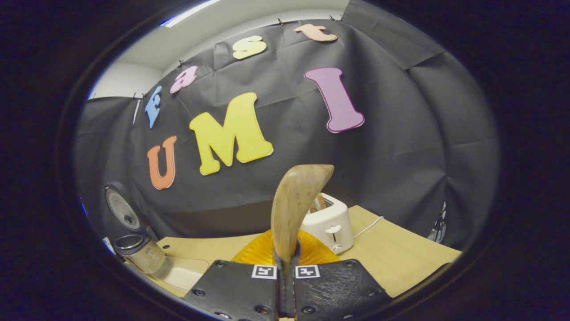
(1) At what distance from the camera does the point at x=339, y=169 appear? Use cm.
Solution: ~55.1 centimetres
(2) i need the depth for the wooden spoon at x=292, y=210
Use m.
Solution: ~0.083 metres
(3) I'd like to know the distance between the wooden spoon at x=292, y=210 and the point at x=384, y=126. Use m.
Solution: ~0.626 metres
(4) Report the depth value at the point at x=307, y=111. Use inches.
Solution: ~20.3 inches
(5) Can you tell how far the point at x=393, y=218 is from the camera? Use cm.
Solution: ~53.1 centimetres
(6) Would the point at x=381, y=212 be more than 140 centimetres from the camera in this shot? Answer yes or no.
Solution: no
